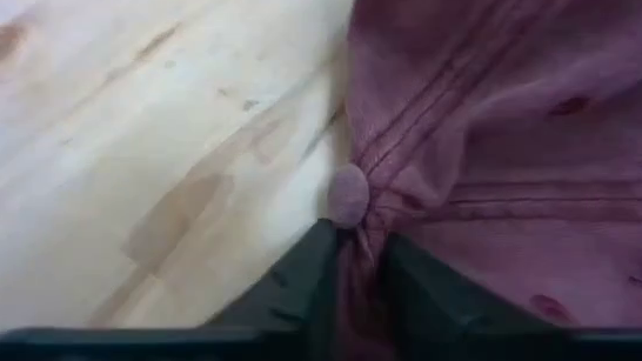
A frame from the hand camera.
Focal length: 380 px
The spot at pixel 369,155 has a depth from the camera of 100 millimetres.
As the crow flies, the spot at pixel 369,155 to the spot at pixel 572,198 is 56 millimetres.
The spot at pixel 436,224 has a depth from the camera of 102 millimetres.
